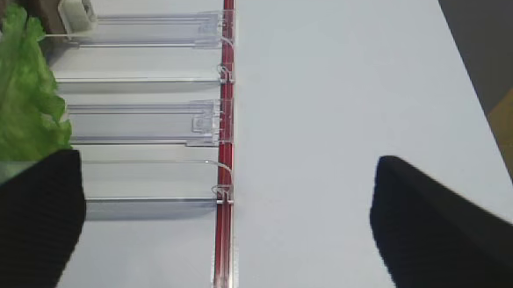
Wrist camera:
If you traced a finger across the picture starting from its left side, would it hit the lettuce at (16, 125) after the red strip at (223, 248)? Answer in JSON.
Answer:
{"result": "no"}
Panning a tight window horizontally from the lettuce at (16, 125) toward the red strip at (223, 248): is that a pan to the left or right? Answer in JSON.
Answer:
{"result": "right"}
